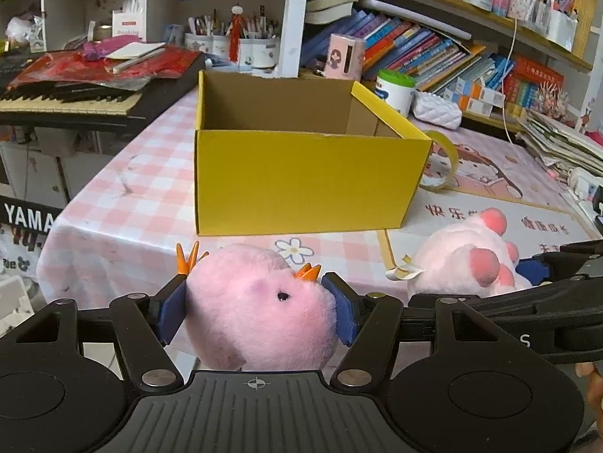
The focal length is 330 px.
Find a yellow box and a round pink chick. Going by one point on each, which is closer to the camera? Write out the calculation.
Yellow box: at (301, 181), depth: about 31.0 cm
Round pink chick: at (259, 320), depth: about 11.2 cm
Depths: 11.2 < 31.0
Closer to the camera: round pink chick
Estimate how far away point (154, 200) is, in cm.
37.5
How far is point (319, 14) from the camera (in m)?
0.710
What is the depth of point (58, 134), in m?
1.003
